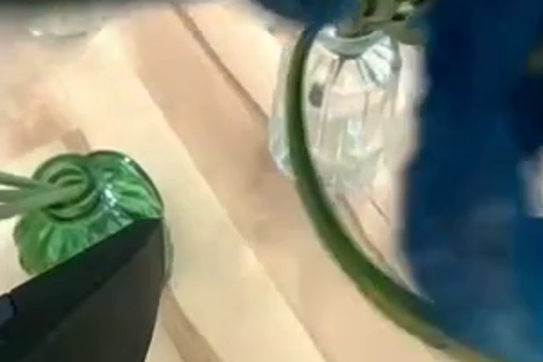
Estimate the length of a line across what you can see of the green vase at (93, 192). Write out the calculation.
True size ≈ 5.7 cm
Opposite edges: (14, 230), (142, 170)
Apparent size = √((142 − 14)² + (230 − 170)²) = 141 px
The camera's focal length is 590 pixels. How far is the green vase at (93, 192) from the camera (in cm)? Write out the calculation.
Depth = focal length × true size ÷ apparent size = 590 × 5.7 ÷ 141 = 23.9 cm
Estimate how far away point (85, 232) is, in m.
0.241
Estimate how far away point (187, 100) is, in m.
0.349
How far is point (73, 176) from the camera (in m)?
0.247
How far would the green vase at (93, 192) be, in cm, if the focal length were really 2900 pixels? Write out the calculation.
Depth = focal length × true size ÷ apparent size = 2900 × 5.7 ÷ 141 = 117.2 cm
